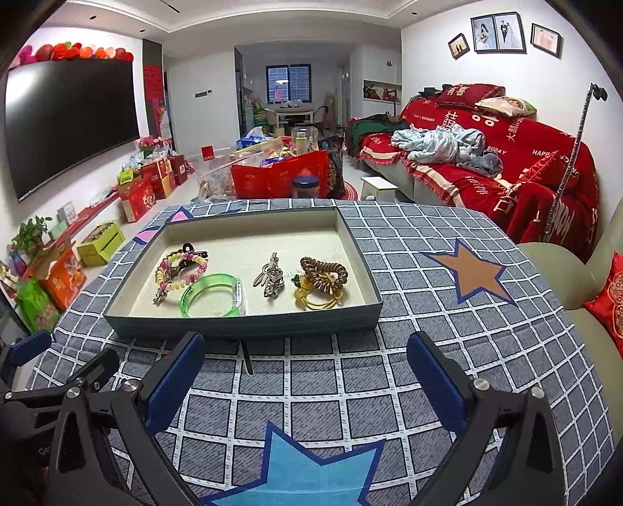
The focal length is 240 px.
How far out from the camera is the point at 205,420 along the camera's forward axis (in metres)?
0.148

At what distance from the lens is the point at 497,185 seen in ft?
3.068

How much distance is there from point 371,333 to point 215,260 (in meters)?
0.221

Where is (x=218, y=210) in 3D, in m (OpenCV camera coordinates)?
(-0.177, -0.114, 0.459)

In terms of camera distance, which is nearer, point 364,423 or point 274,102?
point 364,423

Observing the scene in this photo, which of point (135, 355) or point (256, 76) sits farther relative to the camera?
point (256, 76)

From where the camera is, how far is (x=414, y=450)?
4.89 inches

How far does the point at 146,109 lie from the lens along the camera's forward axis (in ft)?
7.223

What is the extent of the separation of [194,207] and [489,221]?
655 mm

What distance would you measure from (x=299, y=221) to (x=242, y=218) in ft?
0.290

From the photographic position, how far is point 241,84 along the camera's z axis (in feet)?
12.635

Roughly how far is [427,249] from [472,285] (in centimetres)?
9.2

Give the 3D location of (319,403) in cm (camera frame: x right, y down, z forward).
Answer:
(1.1, 10.7, 16.5)

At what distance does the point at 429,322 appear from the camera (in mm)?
222

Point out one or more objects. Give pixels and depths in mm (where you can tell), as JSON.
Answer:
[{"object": "black hairpin", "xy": [246, 356], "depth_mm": 200}, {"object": "green translucent bangle", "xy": [212, 294]}, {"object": "silver clip", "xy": [273, 276], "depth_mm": 264}, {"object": "pink-and-yellow bead bracelet", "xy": [177, 270]}, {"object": "red sofa", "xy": [506, 167]}, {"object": "shallow grey tray", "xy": [241, 325], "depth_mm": 199}]

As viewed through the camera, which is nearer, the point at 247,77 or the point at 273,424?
the point at 273,424

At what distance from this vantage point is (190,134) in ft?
12.260

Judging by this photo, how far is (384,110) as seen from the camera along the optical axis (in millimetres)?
3755
